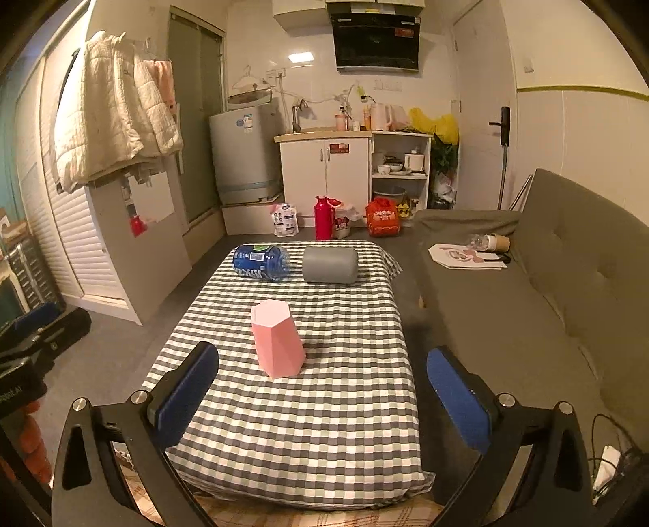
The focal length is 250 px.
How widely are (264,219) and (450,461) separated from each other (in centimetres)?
199.6

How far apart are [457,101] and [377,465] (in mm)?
2437

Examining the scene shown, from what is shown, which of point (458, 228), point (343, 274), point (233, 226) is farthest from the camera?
point (233, 226)

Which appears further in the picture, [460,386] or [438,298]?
[438,298]

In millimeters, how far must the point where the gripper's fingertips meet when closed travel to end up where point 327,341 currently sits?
253

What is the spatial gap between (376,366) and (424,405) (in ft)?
1.806

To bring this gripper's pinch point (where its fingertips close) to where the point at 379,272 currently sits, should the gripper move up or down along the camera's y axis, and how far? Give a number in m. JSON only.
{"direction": "up", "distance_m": 0.037}

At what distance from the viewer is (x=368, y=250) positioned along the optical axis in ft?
2.003

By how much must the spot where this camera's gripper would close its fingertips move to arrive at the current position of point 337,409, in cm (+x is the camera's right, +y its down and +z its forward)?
(1.4, 13.0, 14.4)

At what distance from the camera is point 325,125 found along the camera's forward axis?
6.523 ft

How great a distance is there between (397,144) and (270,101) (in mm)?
1177

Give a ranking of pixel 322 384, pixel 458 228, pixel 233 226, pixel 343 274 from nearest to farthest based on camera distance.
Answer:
pixel 322 384 → pixel 343 274 → pixel 458 228 → pixel 233 226

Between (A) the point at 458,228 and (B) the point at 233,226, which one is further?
(B) the point at 233,226

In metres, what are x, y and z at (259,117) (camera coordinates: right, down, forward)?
(-0.494, -1.169, 1.581)

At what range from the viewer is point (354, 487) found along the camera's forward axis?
18.6 centimetres

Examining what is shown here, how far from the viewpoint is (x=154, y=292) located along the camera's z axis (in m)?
1.229

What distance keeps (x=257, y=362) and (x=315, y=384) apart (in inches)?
3.70

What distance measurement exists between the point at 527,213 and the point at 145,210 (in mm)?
1953

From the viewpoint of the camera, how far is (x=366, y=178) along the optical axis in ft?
6.062

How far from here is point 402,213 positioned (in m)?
1.991

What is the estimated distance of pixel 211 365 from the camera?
94mm

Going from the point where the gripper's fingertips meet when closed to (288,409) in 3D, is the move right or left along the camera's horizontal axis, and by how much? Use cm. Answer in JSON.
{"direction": "left", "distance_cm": 4.7}

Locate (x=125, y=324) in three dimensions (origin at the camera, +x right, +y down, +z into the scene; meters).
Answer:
(-1.187, 0.307, 1.114)

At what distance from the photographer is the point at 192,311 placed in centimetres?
43.9

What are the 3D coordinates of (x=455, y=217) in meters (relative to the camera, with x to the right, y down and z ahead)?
(0.596, -0.251, 1.014)

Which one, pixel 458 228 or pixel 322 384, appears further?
pixel 458 228

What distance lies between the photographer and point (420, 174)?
72.99 inches
